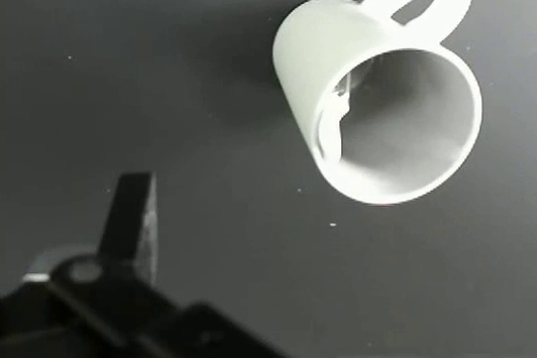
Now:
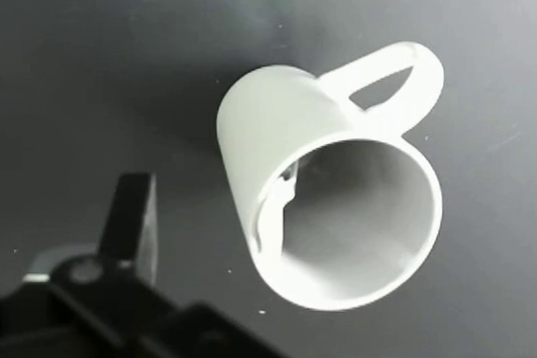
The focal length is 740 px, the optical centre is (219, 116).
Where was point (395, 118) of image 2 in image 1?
[432, 28]
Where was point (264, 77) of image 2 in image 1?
[312, 8]
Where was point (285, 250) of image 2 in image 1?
[345, 157]
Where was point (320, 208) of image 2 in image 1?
[374, 119]
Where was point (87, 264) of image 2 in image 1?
on the gripper
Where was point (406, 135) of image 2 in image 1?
[444, 42]
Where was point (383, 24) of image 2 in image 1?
out of view
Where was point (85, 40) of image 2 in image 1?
out of view
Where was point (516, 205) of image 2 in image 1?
out of view
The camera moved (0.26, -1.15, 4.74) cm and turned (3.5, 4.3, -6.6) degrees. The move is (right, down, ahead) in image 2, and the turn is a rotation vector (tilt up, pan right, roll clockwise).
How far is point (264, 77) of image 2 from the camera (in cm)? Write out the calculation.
Match in image 1: (312, 8)
Lens distortion: small
With the camera's turn undone = (312, 8) rotated by (-3.5, -4.3, 6.6) degrees = (265, 62)
Parallax in y = 62 - 77 = -15 px
Pixels from centre = 62 - 116 = -54 px
Depth = (focal length · move down - pixels from centre · move ahead) / parallax = (740 · (-1.15) - (-54) · 4.74) / (-15) = (-851 - (-255.96)) / (-15) = -595.04 / (-15) = 39.7 cm
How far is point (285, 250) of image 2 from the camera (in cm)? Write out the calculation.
Match in image 1: (345, 157)
Lens distortion: small
With the camera's turn undone = (345, 157) rotated by (-3.5, -4.3, 6.6) degrees = (281, 213)
Parallax in y = 213 - 250 = -37 px
Pixels from centre = 213 - 116 = 97 px
Depth = (focal length · move down - pixels from centre · move ahead) / parallax = (740 · (-1.15) - 97 · 4.74) / (-37) = (-851 - 459.78) / (-37) = -1310.78 / (-37) = 35.4 cm
